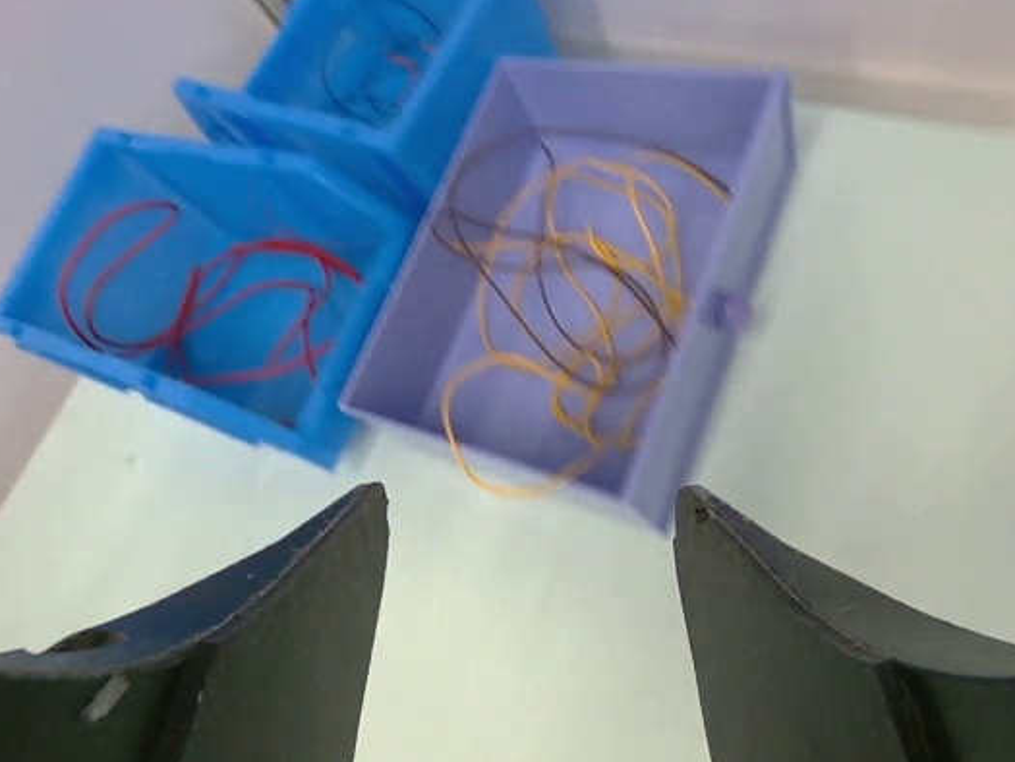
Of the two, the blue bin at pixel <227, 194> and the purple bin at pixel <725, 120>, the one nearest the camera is the purple bin.
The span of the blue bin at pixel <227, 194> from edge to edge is 15.3 cm.
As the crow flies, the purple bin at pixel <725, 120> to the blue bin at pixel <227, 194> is 31.9 cm.
